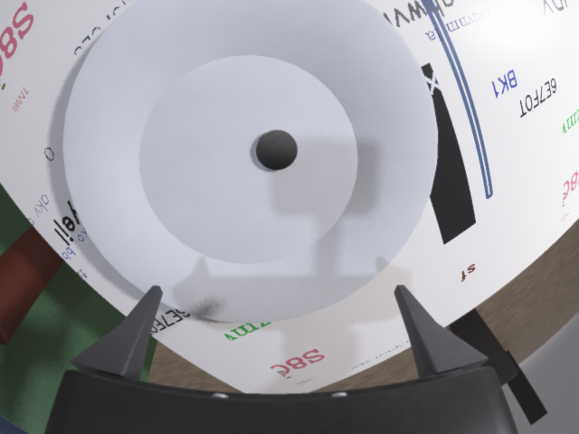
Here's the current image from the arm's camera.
Input: What depth would a depth sensor at the camera report for the coin at (276, 149)? In meters, please. Use a full sentence.
Output: Looking through the camera, the coin at (276, 149) is about 0.146 meters away.
Input: distance camera the plate at (203, 174)
In meters, please. Use a full sentence.
Output: From the look of it, the plate at (203, 174) is 0.150 meters from the camera.
Input: I'm wondering how far the spot at pixel (211, 379) is from the plate at (203, 174). In meters, please. Use a full sentence.
Output: In the real scene, the plate at (203, 174) and the spot at pixel (211, 379) are separated by 1.880 meters, point to point.
